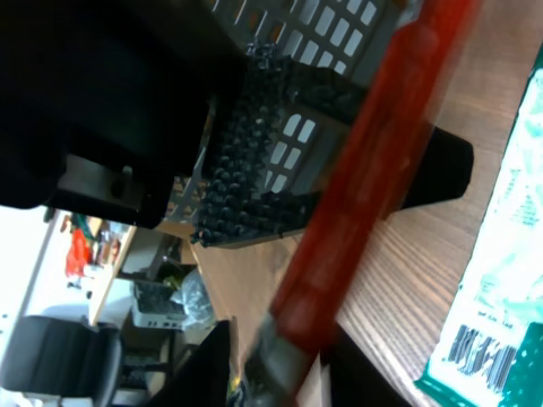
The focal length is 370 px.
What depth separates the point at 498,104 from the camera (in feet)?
0.96

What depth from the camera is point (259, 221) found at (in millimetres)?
110

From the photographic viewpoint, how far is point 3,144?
66mm

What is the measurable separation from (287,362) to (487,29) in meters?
0.36

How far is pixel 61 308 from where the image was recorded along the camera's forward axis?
2432 millimetres

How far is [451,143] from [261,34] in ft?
1.00

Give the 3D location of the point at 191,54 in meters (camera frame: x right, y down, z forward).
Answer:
(-0.023, -0.042, 0.104)

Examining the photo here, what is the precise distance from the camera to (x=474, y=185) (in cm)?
29.1

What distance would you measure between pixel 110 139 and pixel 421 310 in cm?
28.3

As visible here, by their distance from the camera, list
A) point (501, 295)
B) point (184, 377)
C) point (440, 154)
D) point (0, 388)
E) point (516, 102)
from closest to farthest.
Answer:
point (184, 377) → point (440, 154) → point (501, 295) → point (516, 102) → point (0, 388)

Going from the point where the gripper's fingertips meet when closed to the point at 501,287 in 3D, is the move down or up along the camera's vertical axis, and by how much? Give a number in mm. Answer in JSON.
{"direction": "down", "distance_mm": 22}

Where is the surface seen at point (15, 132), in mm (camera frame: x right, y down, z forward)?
(-48, -13, 69)

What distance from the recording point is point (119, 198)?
109mm

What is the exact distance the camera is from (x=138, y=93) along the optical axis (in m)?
0.10

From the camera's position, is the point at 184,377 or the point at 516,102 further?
the point at 516,102

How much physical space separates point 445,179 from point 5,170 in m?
0.10

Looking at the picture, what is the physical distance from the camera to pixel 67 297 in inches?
91.78

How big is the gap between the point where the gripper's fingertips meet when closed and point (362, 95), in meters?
0.07

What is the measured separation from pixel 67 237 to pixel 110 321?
2.063ft

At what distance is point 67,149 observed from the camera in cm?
8.3

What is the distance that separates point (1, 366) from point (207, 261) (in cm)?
264.5

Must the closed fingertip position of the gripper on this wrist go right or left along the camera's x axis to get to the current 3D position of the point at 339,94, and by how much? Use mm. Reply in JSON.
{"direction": "right", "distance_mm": 18}

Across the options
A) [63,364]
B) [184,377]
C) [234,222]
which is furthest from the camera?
[63,364]

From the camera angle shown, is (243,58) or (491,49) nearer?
(243,58)

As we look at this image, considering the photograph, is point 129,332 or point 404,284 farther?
point 129,332

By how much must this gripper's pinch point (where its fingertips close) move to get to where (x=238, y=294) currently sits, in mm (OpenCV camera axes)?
(-52, 104, 466)

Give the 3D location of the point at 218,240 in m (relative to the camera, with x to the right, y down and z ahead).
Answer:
(-0.016, 0.011, 0.115)
